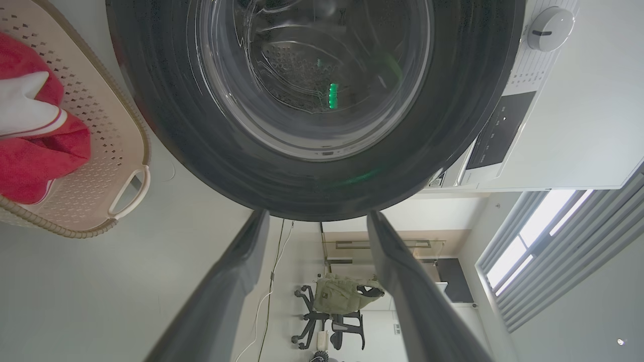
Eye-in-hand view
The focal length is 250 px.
How far does the camera sit from the spot at pixel (85, 317), in centimeters? Number only.
Answer:
41.3
How far does the camera sit from the spot at pixel (395, 25), in centimeters? Number only.
Answer:
34.2
How far does the camera sit from the spot at pixel (55, 288), in centimeters? Number only.
Answer:
37.0
How far does the camera sit from the spot at pixel (202, 168), in centimeters? Number only.
Answer:
36.2
How far does the camera sit from the spot at pixel (393, 198), in centimeters? Number only.
Answer:
36.1
